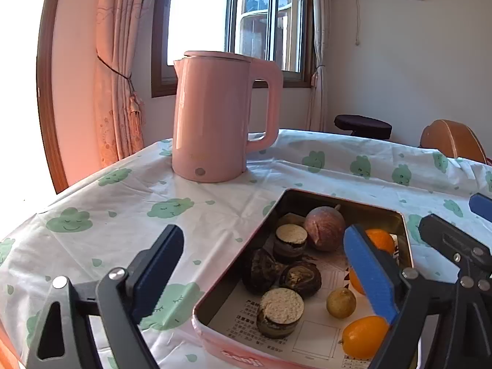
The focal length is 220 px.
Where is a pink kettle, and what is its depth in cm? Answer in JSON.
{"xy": [218, 115], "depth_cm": 34.7}
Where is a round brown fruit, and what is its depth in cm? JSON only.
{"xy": [324, 228], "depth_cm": 21.3}
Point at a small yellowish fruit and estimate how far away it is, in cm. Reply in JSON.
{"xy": [341, 303], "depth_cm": 14.6}
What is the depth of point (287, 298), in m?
0.145
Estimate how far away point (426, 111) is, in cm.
194.3
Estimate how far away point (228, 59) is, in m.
0.315
